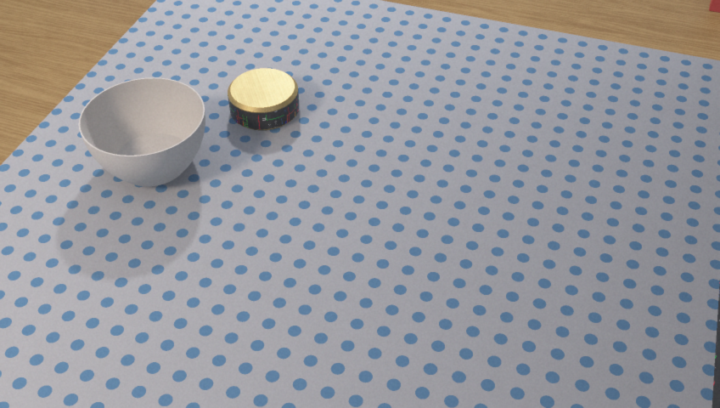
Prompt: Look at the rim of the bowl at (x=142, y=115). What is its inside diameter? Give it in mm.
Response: 133

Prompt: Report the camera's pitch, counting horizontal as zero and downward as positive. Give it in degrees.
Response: 45

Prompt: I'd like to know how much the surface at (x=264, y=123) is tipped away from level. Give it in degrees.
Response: 90

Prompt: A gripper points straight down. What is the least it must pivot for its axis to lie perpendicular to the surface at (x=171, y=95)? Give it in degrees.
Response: 78

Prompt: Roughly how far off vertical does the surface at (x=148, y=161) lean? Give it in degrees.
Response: 5

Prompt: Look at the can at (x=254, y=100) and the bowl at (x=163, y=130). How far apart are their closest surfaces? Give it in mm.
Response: 49

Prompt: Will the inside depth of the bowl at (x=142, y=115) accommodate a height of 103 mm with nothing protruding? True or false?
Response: false

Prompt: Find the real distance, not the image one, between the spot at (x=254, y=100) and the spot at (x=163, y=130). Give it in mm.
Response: 113

